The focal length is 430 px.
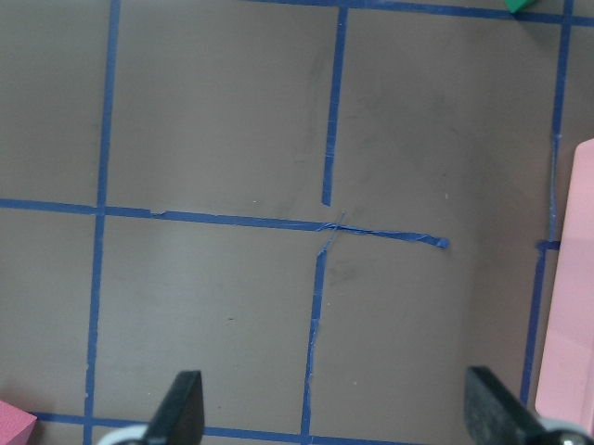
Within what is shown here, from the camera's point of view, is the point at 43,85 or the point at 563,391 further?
the point at 43,85

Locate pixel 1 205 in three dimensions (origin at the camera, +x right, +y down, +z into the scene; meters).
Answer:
(-0.323, -0.020, 0.468)

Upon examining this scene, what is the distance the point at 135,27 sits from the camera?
0.454 meters

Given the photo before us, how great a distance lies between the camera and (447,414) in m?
0.473

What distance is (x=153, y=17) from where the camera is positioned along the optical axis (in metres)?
0.453

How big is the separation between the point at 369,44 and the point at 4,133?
40.3 centimetres

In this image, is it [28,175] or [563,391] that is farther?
[28,175]

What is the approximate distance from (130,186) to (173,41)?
16.1 cm

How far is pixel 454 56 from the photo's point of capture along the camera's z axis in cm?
45.1

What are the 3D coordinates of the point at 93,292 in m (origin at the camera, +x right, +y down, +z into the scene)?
(-0.224, 0.075, 0.472)

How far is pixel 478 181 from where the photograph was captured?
458mm

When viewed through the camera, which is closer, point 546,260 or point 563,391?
point 563,391

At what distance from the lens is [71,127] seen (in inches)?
18.17

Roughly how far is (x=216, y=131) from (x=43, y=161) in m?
0.191

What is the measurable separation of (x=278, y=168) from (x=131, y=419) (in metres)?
0.324

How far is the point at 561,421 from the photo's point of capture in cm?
41.3

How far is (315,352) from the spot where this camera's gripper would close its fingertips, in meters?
0.322

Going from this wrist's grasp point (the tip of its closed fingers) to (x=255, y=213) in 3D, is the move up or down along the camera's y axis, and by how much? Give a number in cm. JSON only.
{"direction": "up", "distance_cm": 6.9}

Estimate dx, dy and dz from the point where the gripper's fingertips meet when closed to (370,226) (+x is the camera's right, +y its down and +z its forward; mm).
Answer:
(66, -55, 302)

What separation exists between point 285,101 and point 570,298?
1.155 feet

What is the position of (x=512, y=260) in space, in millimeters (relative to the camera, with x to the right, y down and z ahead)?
(231, 40, 462)

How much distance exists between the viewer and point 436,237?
1.516ft

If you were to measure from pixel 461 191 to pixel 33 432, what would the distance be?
0.544 m

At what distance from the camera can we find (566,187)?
0.457 m

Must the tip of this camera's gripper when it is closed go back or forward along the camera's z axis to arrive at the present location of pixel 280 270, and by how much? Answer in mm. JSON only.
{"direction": "forward", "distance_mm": 306}
